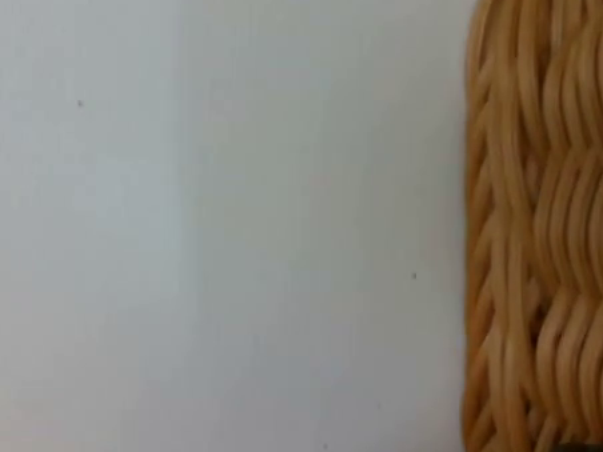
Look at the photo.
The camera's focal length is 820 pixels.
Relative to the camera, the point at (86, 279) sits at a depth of 12.7 cm.
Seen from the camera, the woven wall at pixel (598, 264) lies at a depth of 10.7 cm.
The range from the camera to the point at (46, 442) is 12.5 cm.
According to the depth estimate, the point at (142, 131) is 12.9 cm from the camera.
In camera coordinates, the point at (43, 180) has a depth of 12.3 cm.
